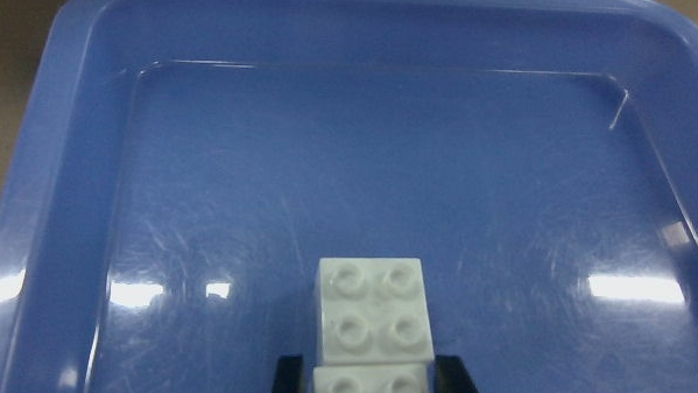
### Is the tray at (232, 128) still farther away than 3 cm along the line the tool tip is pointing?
yes

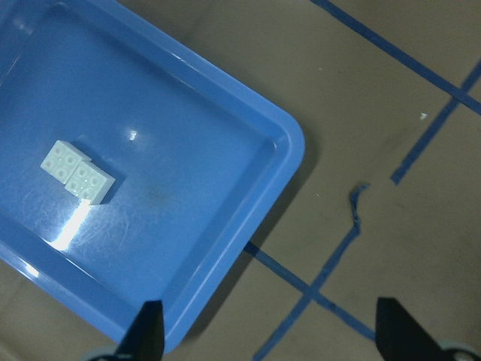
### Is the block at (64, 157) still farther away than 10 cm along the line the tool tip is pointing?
yes

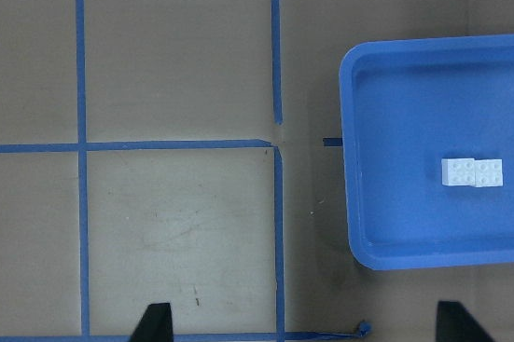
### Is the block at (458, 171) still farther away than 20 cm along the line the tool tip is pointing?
yes

